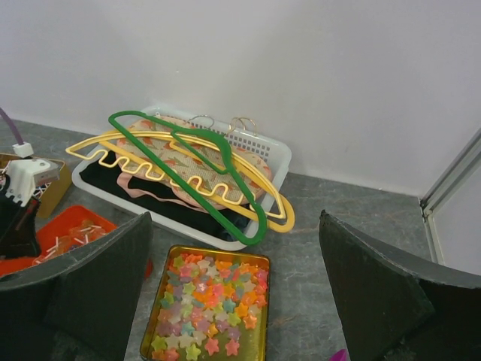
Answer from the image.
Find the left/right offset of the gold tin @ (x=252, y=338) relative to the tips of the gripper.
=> 2.3 centimetres right
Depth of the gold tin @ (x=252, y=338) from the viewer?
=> 43.6 centimetres
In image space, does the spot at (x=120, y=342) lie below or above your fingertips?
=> below
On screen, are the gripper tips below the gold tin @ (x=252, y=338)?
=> no
